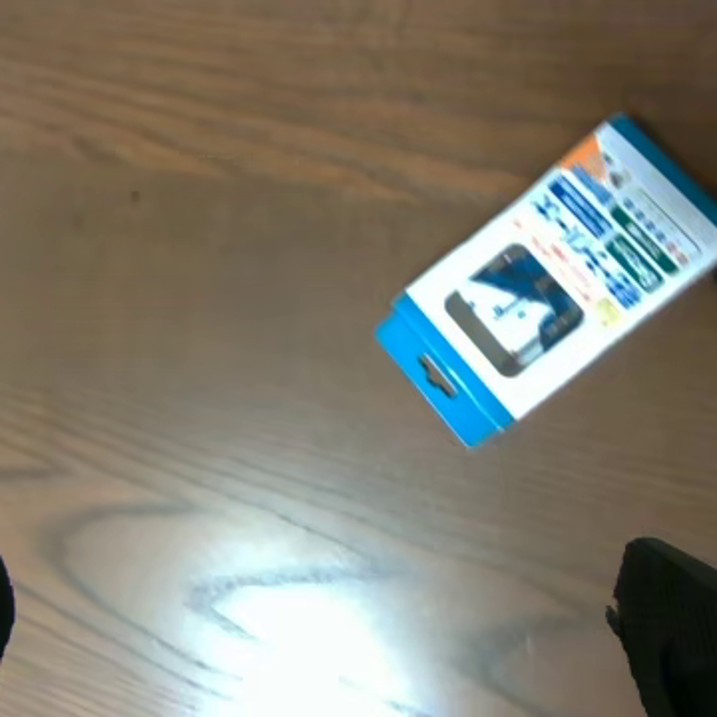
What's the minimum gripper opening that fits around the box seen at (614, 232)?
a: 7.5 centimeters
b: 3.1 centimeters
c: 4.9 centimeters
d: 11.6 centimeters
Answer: a
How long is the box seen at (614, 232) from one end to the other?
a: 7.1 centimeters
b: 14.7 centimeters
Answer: b
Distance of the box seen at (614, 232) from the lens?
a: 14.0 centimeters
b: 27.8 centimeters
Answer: b
